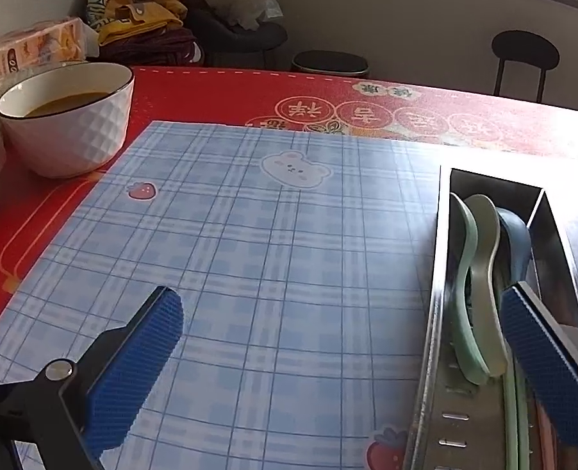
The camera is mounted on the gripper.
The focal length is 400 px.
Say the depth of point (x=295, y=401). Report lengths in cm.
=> 18.7 centimeters from the camera.
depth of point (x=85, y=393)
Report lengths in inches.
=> Around 2.7 inches.
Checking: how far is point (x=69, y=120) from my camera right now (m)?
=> Looks like 0.281 meters.
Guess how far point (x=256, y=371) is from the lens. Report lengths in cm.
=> Depth: 20.0 centimeters.
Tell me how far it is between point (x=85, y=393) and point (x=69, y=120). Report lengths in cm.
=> About 28.1 centimeters, straight-line.
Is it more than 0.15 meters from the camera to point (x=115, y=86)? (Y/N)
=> Y
